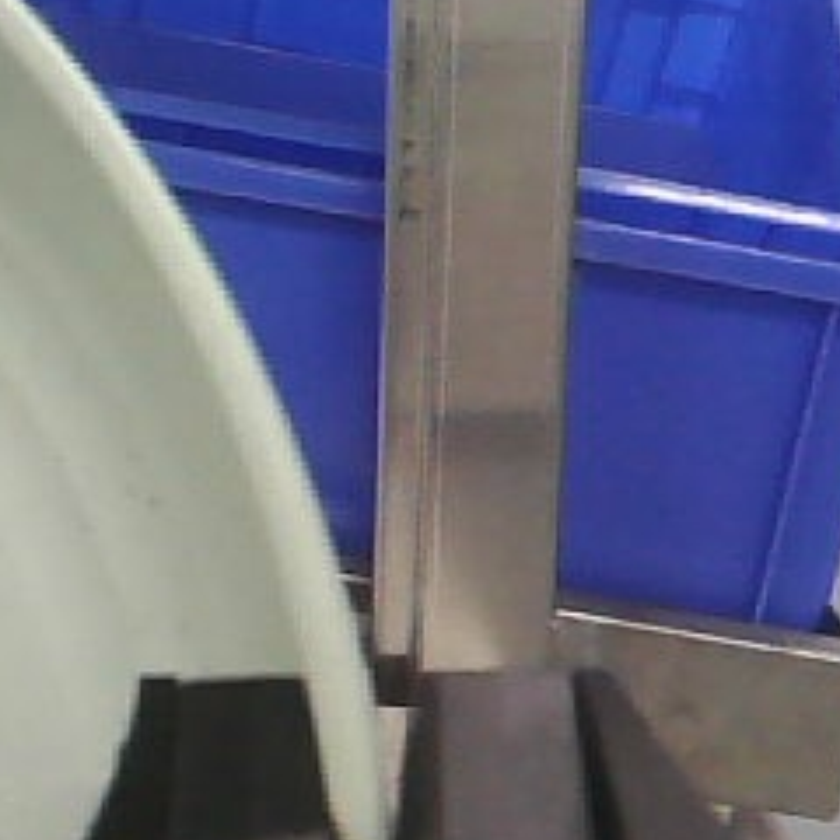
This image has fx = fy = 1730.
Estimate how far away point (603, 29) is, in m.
0.97
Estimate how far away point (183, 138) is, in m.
0.69
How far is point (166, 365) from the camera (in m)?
0.13
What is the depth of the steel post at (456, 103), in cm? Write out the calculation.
True span ≈ 6.8 cm
Edge pixels: (390, 100), (579, 110)
Apparent span = √((579 - 390)² + (110 - 100)²) = 189 px
Distance = focal length · true span / apparent span = 1730 · 6.8 / 189 = 62.2 cm
